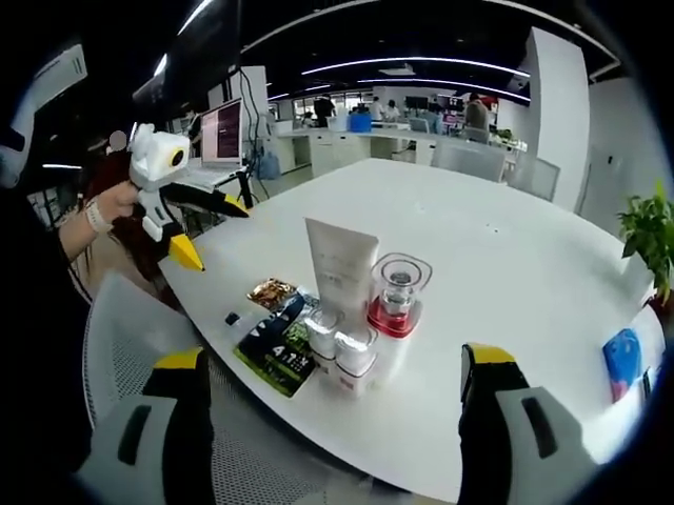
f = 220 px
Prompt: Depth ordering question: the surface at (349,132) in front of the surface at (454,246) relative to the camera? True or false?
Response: False.

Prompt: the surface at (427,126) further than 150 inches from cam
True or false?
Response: False.

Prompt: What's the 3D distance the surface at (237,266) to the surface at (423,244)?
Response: About 15.6 inches.

